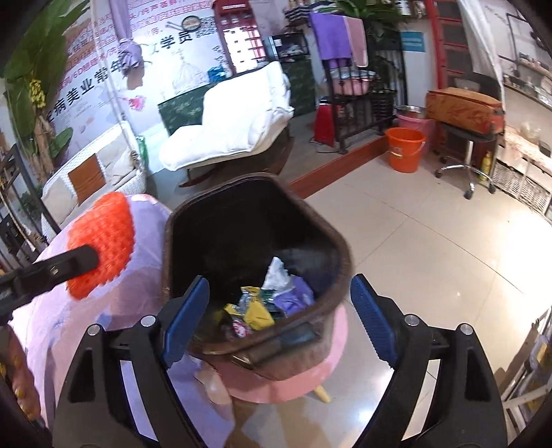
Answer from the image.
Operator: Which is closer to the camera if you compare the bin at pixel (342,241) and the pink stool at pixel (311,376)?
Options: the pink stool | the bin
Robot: the bin
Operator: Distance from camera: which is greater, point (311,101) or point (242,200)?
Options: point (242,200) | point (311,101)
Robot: point (311,101)
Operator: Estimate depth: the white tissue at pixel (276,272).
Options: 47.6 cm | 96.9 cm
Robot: 47.6 cm
